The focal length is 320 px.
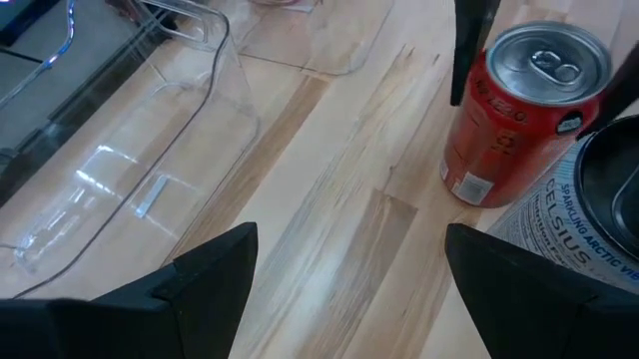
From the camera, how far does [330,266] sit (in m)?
0.251

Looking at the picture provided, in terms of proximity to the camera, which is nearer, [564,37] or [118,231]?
[564,37]

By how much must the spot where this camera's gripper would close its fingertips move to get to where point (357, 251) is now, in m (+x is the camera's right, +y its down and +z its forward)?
(0.018, 0.035, 0.144)

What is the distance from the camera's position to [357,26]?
0.360m

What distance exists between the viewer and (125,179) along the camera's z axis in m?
0.316

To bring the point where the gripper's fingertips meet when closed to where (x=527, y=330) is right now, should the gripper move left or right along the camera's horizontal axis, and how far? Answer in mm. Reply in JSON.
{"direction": "right", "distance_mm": 34}

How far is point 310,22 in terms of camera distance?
1.226 ft

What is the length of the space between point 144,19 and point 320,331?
396 mm

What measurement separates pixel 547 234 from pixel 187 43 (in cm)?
41.4

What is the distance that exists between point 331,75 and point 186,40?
19.6cm

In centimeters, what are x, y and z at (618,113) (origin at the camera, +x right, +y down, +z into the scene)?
(14.5, -3.4, 15.7)

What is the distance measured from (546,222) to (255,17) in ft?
1.273

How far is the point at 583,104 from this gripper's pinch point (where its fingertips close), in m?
0.129

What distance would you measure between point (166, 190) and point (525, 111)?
290 mm

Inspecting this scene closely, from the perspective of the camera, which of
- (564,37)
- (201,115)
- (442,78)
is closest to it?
(564,37)

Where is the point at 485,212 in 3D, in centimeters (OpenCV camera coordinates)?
(12.7, 2.4, 25.1)

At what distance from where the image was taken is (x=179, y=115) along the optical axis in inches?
13.45

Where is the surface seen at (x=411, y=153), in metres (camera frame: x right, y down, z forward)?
(0.078, -0.026, 0.283)

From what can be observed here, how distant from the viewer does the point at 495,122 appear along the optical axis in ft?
0.549

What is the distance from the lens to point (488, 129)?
0.174 m

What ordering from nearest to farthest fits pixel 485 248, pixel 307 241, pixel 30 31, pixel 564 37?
1. pixel 485 248
2. pixel 564 37
3. pixel 307 241
4. pixel 30 31

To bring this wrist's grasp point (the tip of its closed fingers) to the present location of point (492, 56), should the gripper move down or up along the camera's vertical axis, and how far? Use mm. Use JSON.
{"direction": "up", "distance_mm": 83}

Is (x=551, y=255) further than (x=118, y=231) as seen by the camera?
No

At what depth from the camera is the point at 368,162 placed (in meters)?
0.286

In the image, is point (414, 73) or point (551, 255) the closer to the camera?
point (551, 255)

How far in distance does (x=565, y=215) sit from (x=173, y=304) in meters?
0.115

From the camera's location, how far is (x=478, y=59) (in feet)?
0.575
